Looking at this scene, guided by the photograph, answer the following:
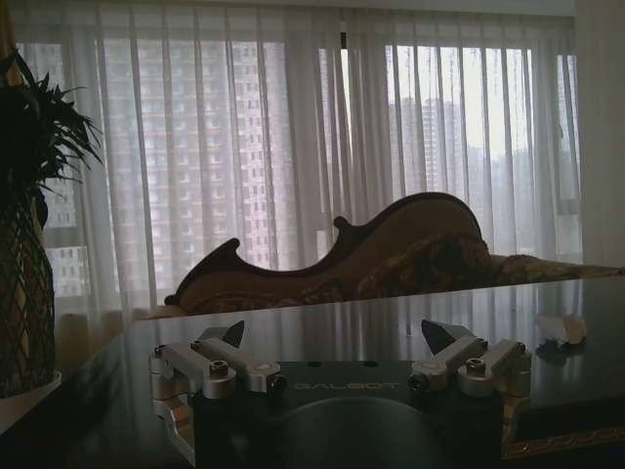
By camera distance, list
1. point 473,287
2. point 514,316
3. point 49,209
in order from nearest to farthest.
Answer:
point 514,316
point 473,287
point 49,209

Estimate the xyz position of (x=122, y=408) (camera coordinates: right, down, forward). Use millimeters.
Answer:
(-175, 156, 349)

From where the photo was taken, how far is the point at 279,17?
8.122 ft

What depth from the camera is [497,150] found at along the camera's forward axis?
279.5 centimetres

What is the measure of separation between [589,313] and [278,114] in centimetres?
222.8

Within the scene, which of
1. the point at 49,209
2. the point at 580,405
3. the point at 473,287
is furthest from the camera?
the point at 49,209

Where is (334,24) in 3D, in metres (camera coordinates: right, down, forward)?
(0.141, -1.427, 2.551)

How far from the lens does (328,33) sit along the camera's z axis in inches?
100.25

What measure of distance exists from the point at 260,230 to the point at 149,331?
191.4cm

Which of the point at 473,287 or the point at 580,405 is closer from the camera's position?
the point at 580,405

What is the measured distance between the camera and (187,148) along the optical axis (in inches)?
94.23

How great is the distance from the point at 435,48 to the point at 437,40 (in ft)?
0.191

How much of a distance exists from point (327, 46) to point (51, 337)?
90.74 inches

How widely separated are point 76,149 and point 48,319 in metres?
0.830

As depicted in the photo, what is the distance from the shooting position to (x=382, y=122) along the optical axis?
104.05 inches

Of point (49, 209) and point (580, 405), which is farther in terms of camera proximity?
point (49, 209)

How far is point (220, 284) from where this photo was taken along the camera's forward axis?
1.826 metres

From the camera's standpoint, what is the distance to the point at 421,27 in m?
2.672

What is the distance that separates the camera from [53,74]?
7.418 ft

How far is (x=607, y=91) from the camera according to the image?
84.22 inches

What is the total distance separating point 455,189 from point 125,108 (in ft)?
7.355

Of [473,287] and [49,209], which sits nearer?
[473,287]

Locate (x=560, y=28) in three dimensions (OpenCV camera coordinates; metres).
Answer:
(1.855, -1.577, 2.863)
